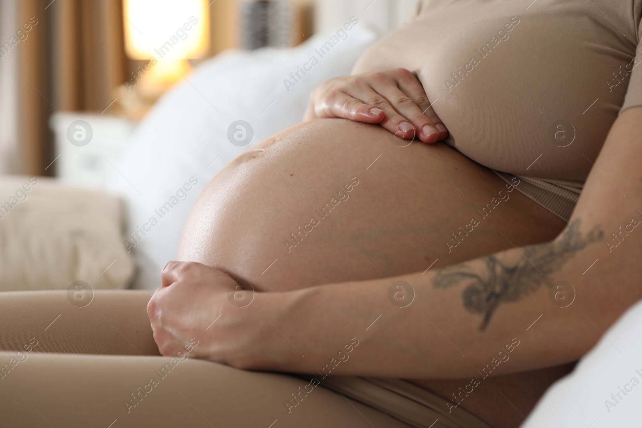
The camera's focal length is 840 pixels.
(1) The white pillow at x=205, y=132 — depth, in inches? Answer in JSON.
Solution: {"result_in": 50.8}
(2) How long would a straight line from the point at x=309, y=252 to the white pillow at x=205, y=132 be, in inches? Answer in JSON.
Solution: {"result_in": 22.2}
(3) Which is at less depth: the point at x=146, y=276 or the point at x=309, y=252? Answer in JSON.
Solution: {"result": "point at x=309, y=252"}
(4) Tell me the distance from the viewpoint to the point at x=232, y=234. Measure in inches. Answer in JSON.
Solution: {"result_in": 32.0}
(5) The point at x=465, y=290 is how far from the camera, in inches? Answer in JSON.
Solution: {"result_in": 27.9}
(6) how far the point at x=232, y=234 from the point at x=465, y=290
Measure in inches. Answer in JSON.
Solution: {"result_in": 9.3}
